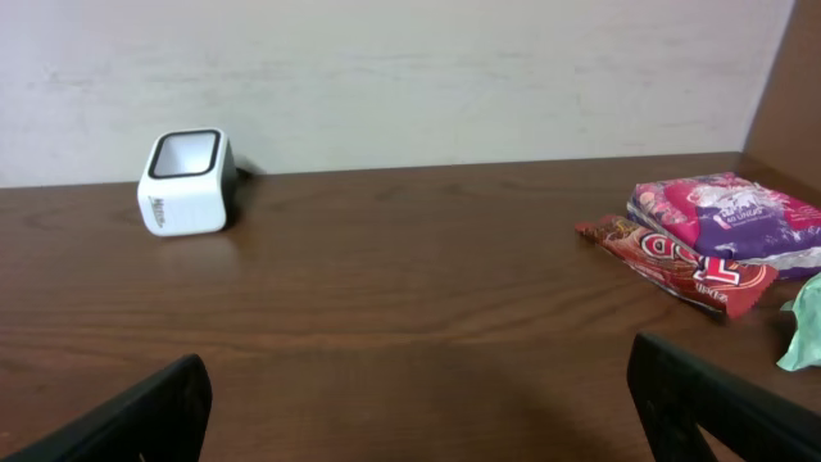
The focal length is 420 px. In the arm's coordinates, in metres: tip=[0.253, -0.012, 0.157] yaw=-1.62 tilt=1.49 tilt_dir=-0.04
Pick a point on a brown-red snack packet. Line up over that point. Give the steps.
Brown-red snack packet: pixel (716, 282)
Going straight down, the gripper lands: below the image
Offset right in the image ≈ 0.232 m
Offset up in the image ≈ 0.190 m
Image right, in the arm's axes = (cos(yaw), sin(yaw)) = (cos(-1.62), sin(-1.62)) = (-0.049, -0.999)
Image up, in the arm's axes = (-sin(yaw), cos(yaw)) = (0.999, -0.049)
Move = offset right × image right + offset up × image up = 0.232 × (-0.049, -0.999) + 0.190 × (0.999, -0.049) = (0.178, -0.241) m
Goal = tip + move = (0.253, -0.012) + (0.178, -0.241) = (0.431, -0.253) m
Distance to move = √(0.178² + (-0.241)²) = 0.300 m
Lined up before moving (within 0.02 m)? 0.300 ≥ 0.02, so no
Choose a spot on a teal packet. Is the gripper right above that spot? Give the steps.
Teal packet: pixel (799, 353)
Going straight down, the gripper lands: below the image
Offset right in the image ≈ 0.268 m
Offset up in the image ≈ 0.144 m
Image right, in the arm's axes = (cos(yaw), sin(yaw)) = (cos(-1.62), sin(-1.62)) = (-0.049, -0.999)
Image up, in the arm's axes = (-sin(yaw), cos(yaw)) = (0.999, -0.049)
Move = offset right × image right + offset up × image up = 0.268 × (-0.049, -0.999) + 0.144 × (0.999, -0.049) = (0.131, -0.275) m
Goal = tip + move = (0.253, -0.012) + (0.131, -0.275) = (0.384, -0.287) m
Distance to move = √(0.131² + (-0.275)²) = 0.305 m
Lined up (within 0.02 m)? 0.305 ≥ 0.02, so no
